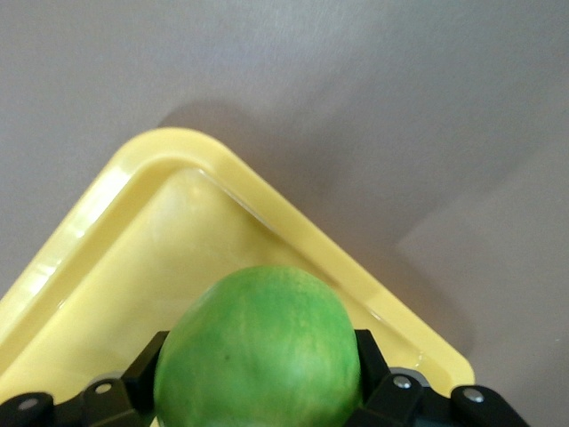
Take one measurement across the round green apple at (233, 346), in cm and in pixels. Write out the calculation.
Physical size ≈ 7.1 cm
Opposite edges: (163, 346), (356, 346)
Size in pixels = 356 - 163 = 193 px
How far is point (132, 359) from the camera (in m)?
0.223
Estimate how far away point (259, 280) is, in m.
0.136
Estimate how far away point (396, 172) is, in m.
0.195
